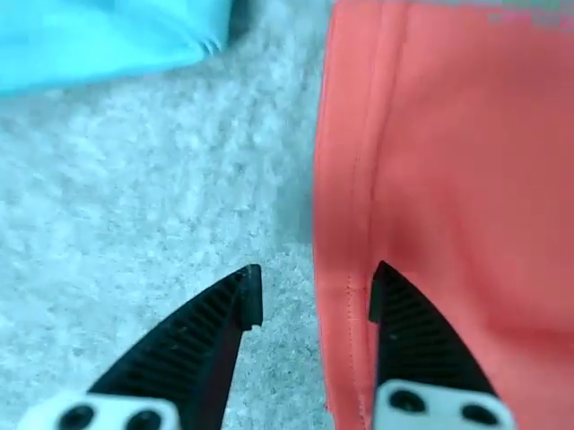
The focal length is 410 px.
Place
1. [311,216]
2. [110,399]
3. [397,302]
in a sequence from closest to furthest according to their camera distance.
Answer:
[110,399] < [397,302] < [311,216]

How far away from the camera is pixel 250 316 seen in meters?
0.117

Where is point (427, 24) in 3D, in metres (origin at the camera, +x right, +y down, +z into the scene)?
(0.042, -0.052, 0.114)

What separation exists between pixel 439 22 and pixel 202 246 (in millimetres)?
101

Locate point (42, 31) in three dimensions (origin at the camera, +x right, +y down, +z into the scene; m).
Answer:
(-0.060, -0.045, 0.104)

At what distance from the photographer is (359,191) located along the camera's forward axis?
12.4cm

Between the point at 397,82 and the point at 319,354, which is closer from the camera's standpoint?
the point at 397,82

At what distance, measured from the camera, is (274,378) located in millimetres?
168

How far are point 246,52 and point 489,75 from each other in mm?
70

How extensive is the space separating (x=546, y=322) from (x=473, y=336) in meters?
0.021

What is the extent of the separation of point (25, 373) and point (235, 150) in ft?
0.431

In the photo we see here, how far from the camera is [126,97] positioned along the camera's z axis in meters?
0.124

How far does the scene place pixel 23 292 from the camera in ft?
0.503

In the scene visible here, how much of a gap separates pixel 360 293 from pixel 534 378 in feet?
0.188

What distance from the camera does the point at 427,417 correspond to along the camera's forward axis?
72mm

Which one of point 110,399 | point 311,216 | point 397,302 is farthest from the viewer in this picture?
point 311,216

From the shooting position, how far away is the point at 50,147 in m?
0.131

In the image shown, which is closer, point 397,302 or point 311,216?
point 397,302

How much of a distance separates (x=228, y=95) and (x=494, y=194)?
0.085 meters

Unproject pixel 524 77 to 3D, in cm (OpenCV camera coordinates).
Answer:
(7.1, -3.8, 11.8)

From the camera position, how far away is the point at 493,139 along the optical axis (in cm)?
12.0

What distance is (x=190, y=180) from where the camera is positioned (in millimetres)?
135

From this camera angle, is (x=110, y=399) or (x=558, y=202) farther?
(x=558, y=202)
